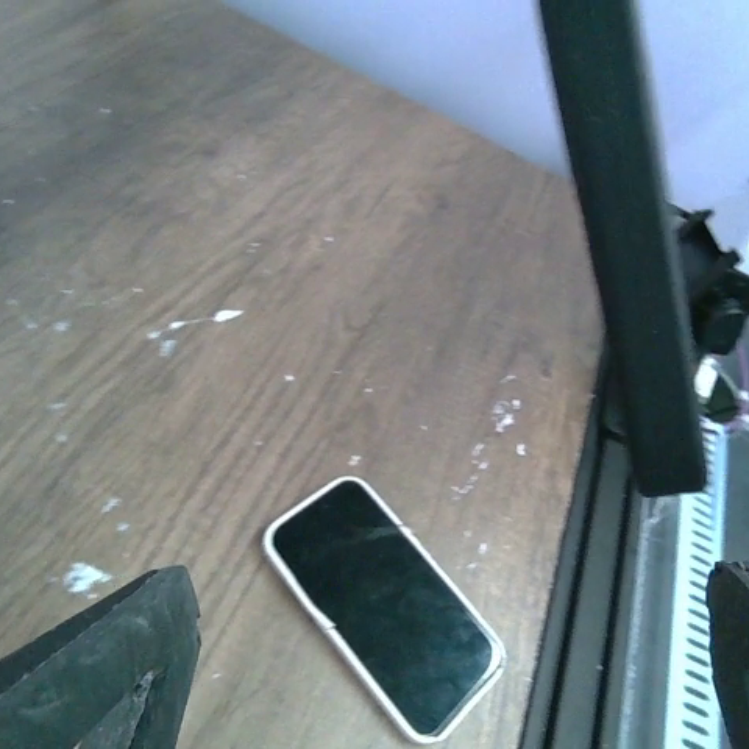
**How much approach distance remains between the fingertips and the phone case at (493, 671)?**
18.2 centimeters

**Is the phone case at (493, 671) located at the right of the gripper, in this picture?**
yes

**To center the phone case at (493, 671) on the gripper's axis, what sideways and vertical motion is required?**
right: 2.7 centimeters, down: 23.6 centimeters

